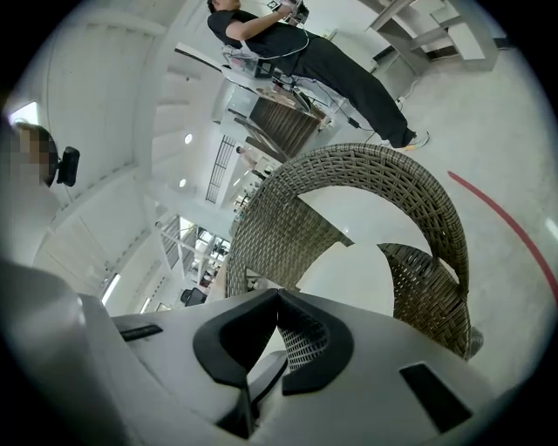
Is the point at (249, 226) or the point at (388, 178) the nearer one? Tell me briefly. The point at (388, 178) is in front.
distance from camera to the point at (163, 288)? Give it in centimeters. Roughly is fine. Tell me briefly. Somewhere near 389 cm.
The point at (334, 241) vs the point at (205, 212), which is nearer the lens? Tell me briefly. The point at (334, 241) is closer to the camera.
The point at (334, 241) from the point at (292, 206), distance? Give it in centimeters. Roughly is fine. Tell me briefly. Straight line: 14 cm.
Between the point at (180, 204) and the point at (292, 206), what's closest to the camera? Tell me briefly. The nearer one is the point at (292, 206).
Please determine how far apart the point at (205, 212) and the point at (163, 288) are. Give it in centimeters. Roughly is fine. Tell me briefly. Estimated: 489 cm.
